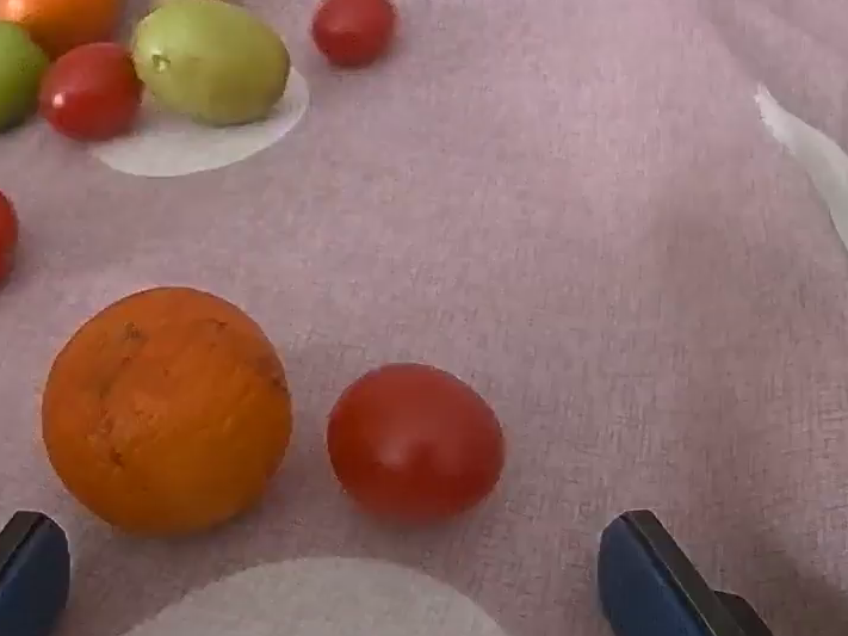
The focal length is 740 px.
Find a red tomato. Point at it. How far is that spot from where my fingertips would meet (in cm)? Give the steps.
Where the fingertips would meet: at (346, 520), depth ≈ 12.9 cm
Red tomato: at (418, 446), depth ≈ 11.0 cm
Ahead = object depth - fingertip depth = 11.0 - 12.9 = -1.9 cm
Right of the fingertips ≈ 1.1 cm
Down from the fingertips ≈ -1.7 cm
Total distance = √(ahead² + right² + down²) = √((-1.9)² + 1.1² + (-1.7)²) = 2.8 cm
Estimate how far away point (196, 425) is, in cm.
10.3
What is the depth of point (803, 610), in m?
0.089
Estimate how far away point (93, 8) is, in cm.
22.6
